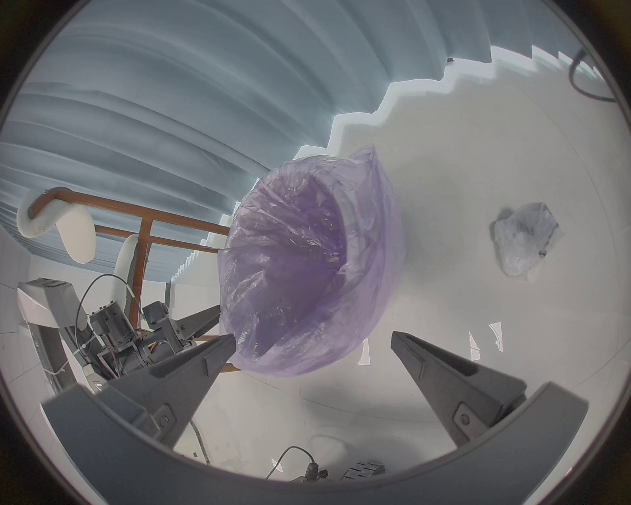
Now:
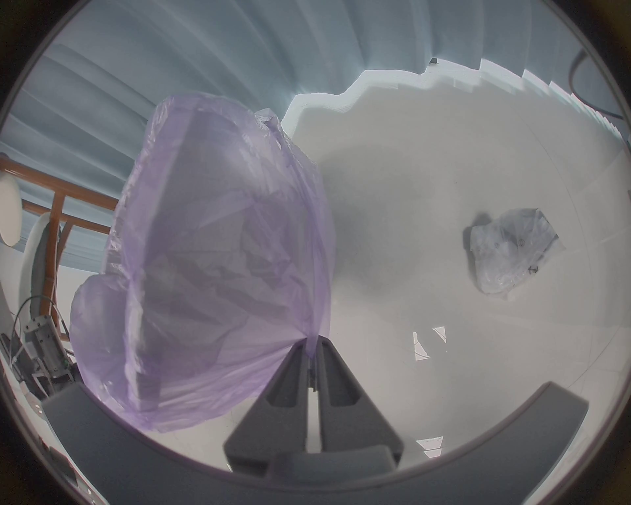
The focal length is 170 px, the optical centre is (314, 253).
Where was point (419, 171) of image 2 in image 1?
[450, 176]
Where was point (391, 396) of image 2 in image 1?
hidden
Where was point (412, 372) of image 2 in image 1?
[452, 345]
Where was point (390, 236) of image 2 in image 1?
[430, 235]
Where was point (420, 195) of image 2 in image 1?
[453, 197]
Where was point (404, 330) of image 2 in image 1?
[444, 309]
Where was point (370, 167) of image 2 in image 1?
[410, 178]
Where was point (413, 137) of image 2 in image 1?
[443, 145]
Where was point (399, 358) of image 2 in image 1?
[442, 332]
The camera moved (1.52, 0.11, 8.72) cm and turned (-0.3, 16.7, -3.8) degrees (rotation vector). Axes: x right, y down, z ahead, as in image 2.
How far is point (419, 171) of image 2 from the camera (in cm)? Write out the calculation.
In image 1: (450, 176)
Lens distortion: too large to triangulate
Depth: about 24.1 cm
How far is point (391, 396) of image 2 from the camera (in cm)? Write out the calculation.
In image 1: hidden, so can't triangulate
Depth: about 18.8 cm
